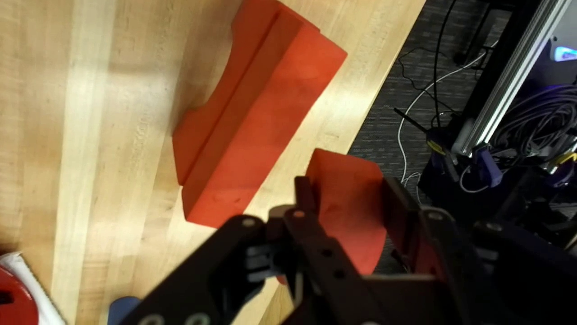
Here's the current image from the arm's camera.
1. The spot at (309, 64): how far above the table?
0.116 m
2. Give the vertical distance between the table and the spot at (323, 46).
0.117 m
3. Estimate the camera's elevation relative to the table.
0.290 m
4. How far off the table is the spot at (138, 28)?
0.000 m
